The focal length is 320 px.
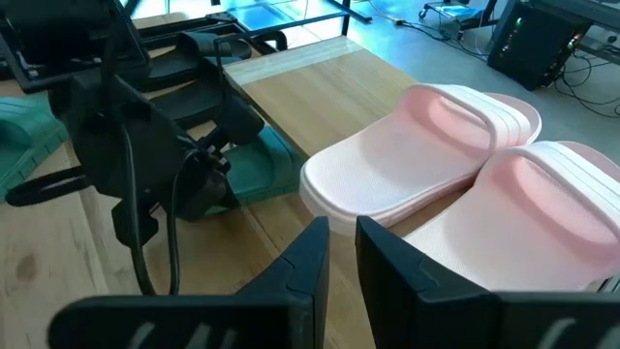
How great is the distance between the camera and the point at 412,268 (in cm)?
6.9

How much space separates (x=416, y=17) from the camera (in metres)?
3.043

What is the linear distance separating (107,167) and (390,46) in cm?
277.6

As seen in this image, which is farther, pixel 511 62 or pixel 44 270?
pixel 511 62

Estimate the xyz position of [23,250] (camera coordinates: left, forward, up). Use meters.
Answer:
(0.333, 0.354, -0.084)

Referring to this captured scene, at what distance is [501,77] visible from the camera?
2.431m

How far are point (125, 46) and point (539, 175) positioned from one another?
1.028 feet

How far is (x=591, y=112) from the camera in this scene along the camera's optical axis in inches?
85.10

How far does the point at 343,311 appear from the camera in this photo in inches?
13.34

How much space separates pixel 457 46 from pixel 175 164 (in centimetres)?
303.4

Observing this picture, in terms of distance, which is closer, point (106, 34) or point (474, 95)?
point (106, 34)

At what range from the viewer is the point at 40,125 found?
1.498 feet

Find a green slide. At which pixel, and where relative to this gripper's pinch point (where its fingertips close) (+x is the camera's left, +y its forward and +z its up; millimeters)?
(271, 166), offset (71, 309, 31)

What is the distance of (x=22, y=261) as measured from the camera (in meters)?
0.346

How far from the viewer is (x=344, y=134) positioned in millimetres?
309

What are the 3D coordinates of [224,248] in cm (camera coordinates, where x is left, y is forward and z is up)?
(11.1, 37.8, -8.7)

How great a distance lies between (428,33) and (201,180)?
311.7cm

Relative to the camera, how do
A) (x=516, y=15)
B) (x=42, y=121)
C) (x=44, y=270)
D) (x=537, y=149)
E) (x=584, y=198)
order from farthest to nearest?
1. (x=516, y=15)
2. (x=42, y=121)
3. (x=44, y=270)
4. (x=537, y=149)
5. (x=584, y=198)
